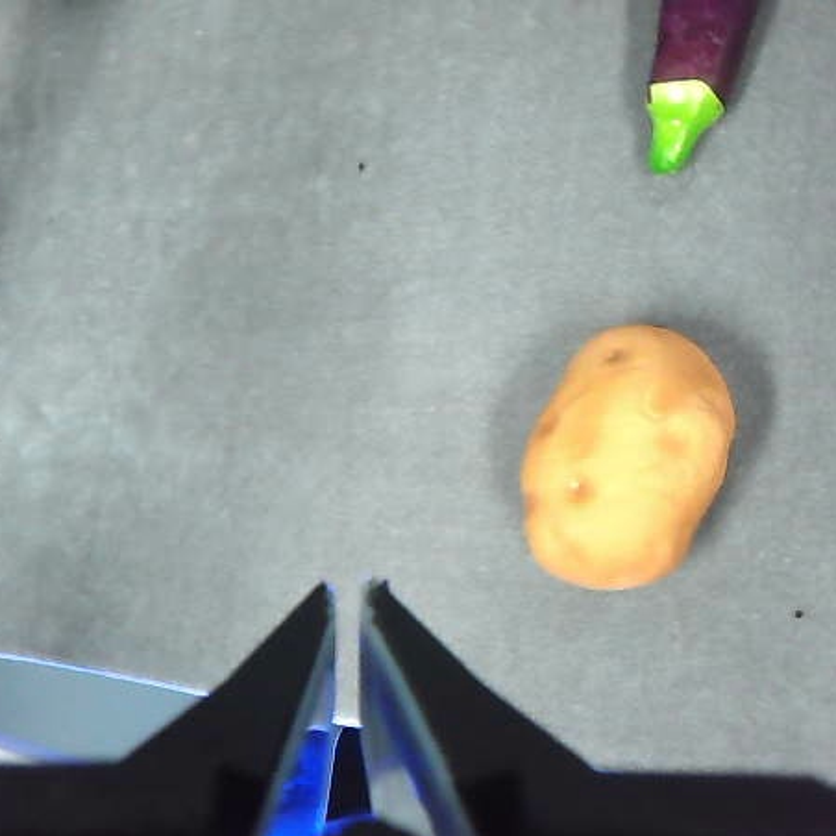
Input: Is the potato skinnier than 8 cm?
Output: Yep.
Input: Identify the direction, left or right, in which the potato must move to be horizontally centred in the picture.
Output: Left.
